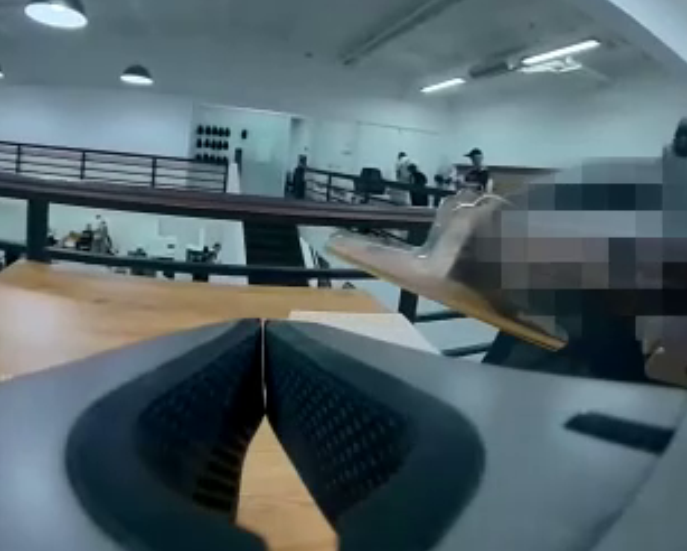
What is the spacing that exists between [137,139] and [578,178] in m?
7.019

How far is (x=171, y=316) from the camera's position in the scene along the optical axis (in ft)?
2.239

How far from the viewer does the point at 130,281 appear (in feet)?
2.557

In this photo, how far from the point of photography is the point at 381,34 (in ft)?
14.334

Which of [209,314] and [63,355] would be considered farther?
[209,314]

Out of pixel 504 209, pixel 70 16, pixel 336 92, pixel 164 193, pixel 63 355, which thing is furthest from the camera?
pixel 336 92

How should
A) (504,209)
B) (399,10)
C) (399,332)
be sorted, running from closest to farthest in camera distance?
(504,209)
(399,332)
(399,10)

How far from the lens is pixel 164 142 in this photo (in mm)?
5607

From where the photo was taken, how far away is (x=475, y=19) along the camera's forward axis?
3.648m

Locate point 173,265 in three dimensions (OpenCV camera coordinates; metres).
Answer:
(-0.505, -0.008, 0.956)

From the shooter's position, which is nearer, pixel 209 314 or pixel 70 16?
pixel 209 314

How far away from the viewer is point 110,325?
0.582 meters

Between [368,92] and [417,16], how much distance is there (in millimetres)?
2749

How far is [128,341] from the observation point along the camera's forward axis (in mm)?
561

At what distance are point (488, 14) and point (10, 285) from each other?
5208mm

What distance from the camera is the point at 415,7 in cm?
358.0

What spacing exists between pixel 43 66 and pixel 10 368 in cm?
711.0

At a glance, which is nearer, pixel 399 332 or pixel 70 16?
pixel 399 332

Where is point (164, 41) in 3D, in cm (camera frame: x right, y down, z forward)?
(-312.5, -404.5, 443.4)

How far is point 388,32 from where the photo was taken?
4222mm

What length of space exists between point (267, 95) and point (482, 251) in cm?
652.6

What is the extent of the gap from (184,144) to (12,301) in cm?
635.7

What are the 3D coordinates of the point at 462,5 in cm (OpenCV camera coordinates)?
(169.0, -317.4, 334.9)
